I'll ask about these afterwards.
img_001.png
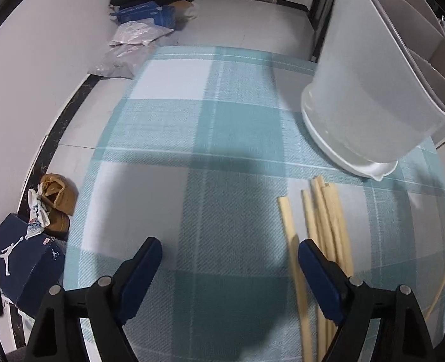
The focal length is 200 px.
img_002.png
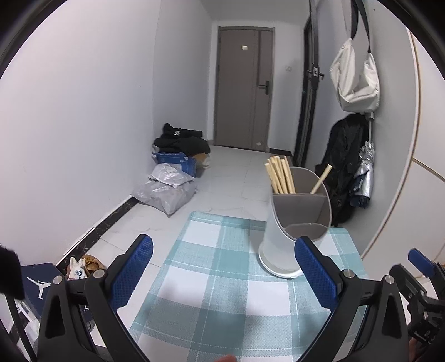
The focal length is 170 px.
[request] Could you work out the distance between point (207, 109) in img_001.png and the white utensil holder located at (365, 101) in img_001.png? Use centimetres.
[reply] 12 cm
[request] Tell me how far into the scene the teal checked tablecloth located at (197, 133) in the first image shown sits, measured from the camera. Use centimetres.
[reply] 15 cm
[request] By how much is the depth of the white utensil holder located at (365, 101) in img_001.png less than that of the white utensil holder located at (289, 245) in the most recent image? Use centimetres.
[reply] 15 cm
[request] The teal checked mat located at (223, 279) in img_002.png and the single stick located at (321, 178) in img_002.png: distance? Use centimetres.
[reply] 25 cm
